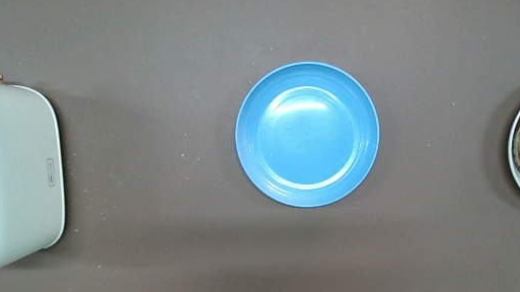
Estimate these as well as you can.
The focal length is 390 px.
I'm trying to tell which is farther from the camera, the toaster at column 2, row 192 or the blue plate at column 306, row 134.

The blue plate.

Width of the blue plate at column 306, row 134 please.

20.0 cm.

